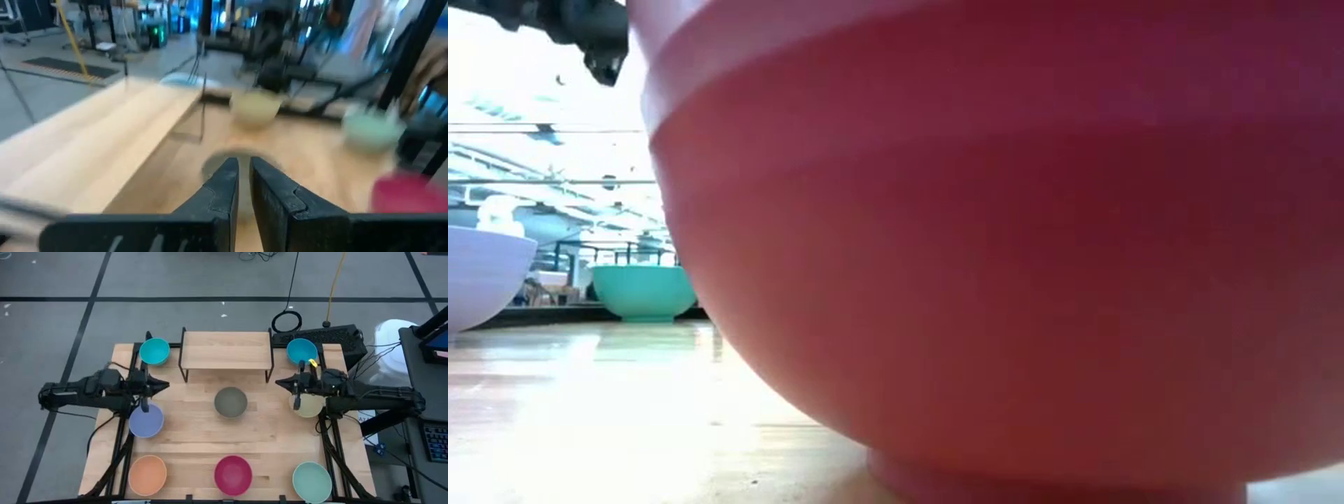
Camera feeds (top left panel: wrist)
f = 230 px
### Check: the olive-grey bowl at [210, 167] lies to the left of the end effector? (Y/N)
Y

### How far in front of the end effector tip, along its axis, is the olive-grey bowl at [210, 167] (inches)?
About 11.2 inches, forward only.

